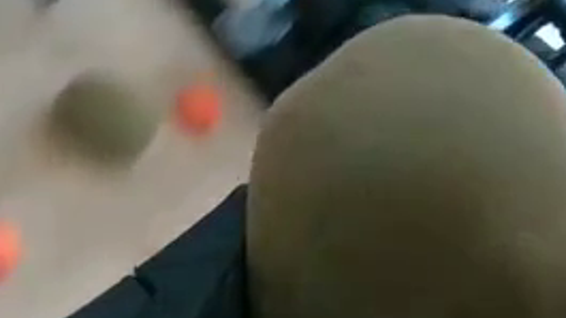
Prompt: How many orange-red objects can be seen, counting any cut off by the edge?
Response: There are two orange-red objects.

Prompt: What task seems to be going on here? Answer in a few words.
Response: Picking up a rounded object

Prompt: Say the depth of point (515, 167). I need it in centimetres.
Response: 7.8 centimeters

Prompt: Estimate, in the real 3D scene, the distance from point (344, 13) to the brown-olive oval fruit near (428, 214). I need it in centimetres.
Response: 64.0 centimeters

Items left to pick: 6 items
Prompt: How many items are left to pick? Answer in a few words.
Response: 6 items

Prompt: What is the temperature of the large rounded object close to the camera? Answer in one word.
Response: Unknown

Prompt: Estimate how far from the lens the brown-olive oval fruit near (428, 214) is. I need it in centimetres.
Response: 7.8 centimeters

